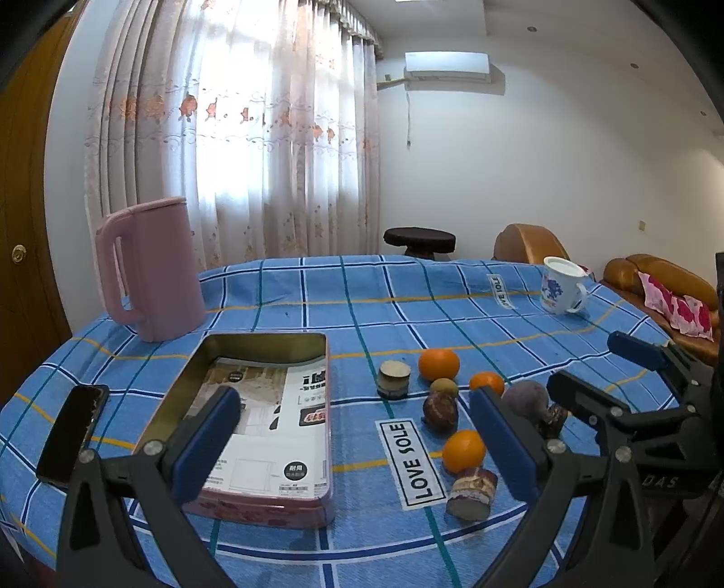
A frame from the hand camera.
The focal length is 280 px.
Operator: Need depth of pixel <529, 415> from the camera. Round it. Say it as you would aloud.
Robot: twenty centimetres
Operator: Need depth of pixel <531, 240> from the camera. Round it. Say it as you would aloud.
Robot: one hundred twenty-eight centimetres
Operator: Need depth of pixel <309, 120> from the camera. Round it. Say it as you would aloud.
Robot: one hundred thirty-eight centimetres
